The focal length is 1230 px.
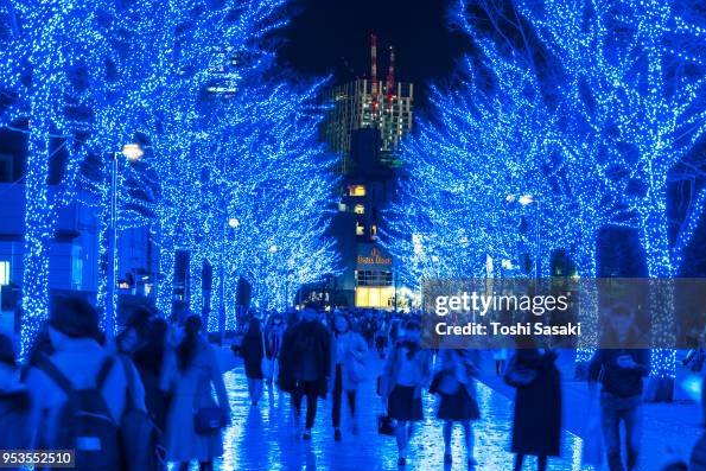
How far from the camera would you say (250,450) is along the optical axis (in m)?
14.6

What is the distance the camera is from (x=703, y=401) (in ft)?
18.0

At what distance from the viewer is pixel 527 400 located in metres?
11.2

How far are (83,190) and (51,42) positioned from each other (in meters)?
25.1

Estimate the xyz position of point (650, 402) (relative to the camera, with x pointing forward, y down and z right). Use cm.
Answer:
(2199, 300, 534)

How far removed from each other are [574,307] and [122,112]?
17.8 metres

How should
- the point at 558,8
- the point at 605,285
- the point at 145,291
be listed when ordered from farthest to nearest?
the point at 145,291
the point at 605,285
the point at 558,8

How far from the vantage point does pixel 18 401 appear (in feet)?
20.0

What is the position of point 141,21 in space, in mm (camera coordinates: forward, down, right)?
(21328, -3710, -3669)

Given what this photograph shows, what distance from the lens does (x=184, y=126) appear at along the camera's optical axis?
31863 mm

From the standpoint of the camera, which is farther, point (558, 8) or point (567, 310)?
point (567, 310)

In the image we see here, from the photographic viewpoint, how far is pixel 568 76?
97.3ft

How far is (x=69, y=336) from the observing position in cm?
602

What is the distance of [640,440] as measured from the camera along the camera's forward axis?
37.2ft

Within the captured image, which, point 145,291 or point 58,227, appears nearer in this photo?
point 58,227

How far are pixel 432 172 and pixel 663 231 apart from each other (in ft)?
120

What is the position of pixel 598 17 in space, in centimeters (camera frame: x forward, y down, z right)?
(2321, -413, 465)

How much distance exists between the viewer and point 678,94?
22.3 metres

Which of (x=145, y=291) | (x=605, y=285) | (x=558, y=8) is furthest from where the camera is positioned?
(x=145, y=291)

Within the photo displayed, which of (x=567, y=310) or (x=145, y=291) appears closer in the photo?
(x=567, y=310)

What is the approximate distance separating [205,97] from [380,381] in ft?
85.6

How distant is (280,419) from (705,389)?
13857 millimetres

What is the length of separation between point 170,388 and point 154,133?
2315cm
